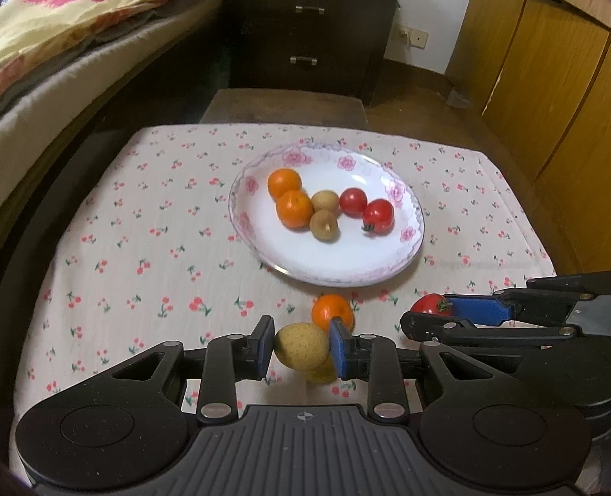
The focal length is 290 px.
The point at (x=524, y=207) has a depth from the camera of 75 centimeters.
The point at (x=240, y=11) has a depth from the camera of 72 centimeters.
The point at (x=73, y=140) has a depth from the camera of 26 centimeters.
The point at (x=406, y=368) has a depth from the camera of 9 centimeters.
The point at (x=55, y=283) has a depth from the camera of 20 centimeters.
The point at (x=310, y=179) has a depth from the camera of 32 centimeters.
